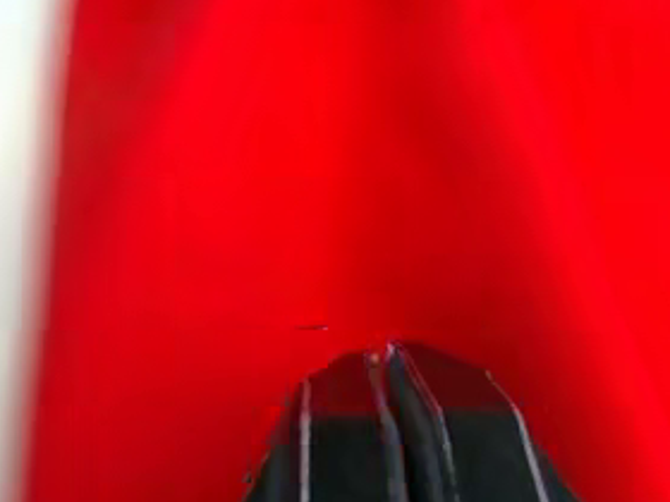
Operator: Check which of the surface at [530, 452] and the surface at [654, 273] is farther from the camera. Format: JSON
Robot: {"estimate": "surface at [654, 273]"}
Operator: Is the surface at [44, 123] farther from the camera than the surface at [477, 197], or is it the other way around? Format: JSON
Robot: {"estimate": "surface at [44, 123]"}
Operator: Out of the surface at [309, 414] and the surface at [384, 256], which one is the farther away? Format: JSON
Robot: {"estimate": "surface at [384, 256]"}
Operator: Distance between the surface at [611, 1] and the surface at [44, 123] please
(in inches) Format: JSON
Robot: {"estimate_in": 3.3}
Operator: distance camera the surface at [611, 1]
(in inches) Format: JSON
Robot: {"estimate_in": 5.4}
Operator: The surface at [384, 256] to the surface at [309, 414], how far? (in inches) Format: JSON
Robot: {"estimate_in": 1.5}
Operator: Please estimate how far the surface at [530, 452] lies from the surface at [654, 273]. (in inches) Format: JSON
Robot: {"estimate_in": 1.7}
